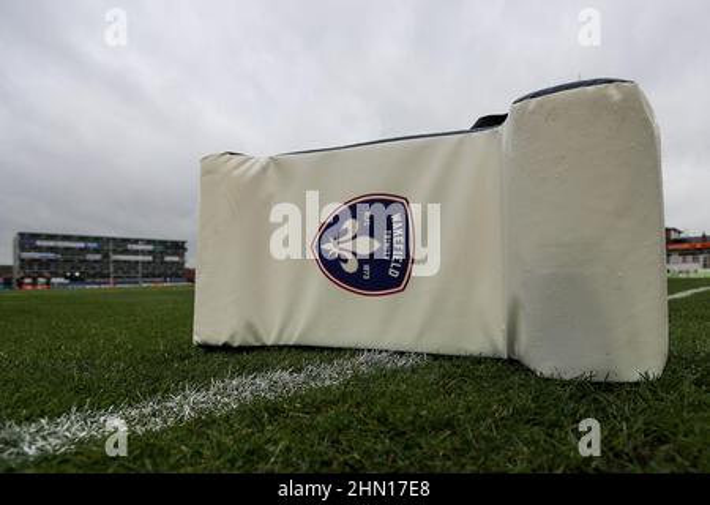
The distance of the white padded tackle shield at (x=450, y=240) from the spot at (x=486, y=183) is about 0.127 m.
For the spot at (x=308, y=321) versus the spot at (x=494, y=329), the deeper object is the spot at (x=308, y=321).
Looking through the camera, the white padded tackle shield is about 0.932 m away.
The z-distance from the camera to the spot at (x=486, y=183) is 0.906 m.
